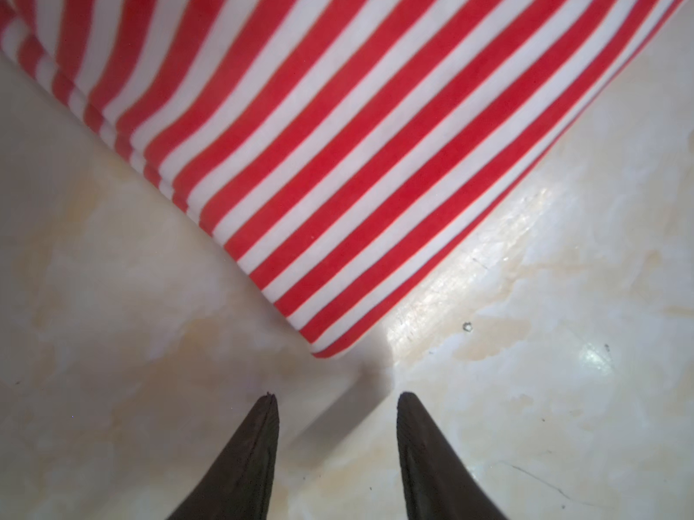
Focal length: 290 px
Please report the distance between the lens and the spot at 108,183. Roughly 0.080 meters.
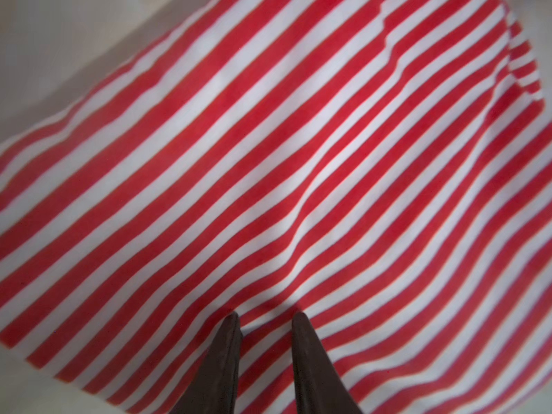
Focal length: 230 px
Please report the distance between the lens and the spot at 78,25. Roughly 0.075 meters.
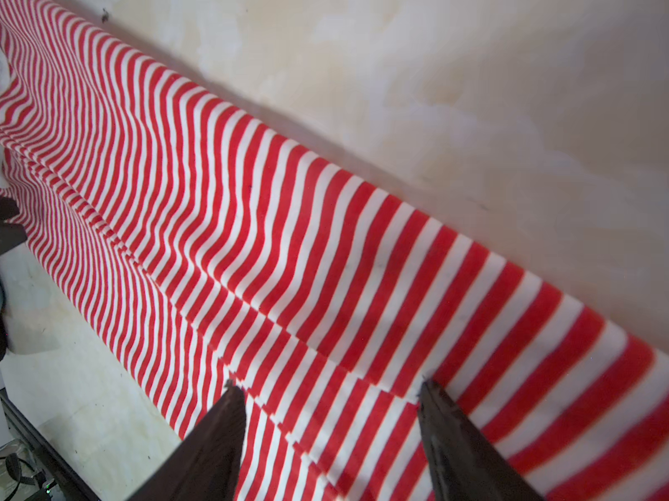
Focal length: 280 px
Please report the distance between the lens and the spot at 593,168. Roughly 0.069 meters.
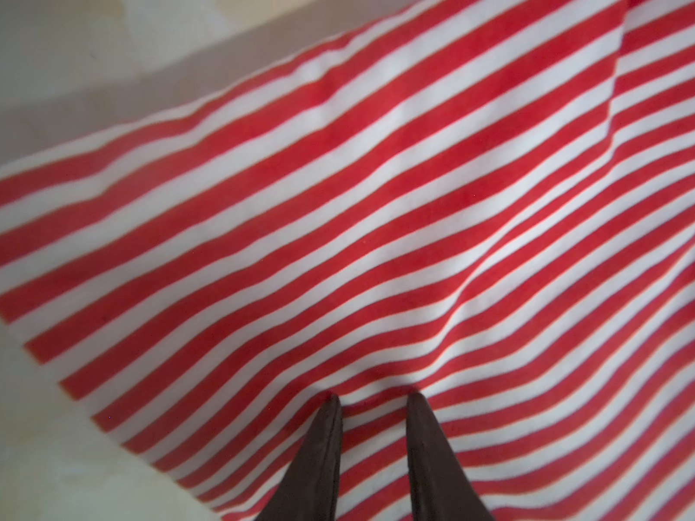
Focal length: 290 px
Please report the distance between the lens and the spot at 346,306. Roughly 0.086 meters.
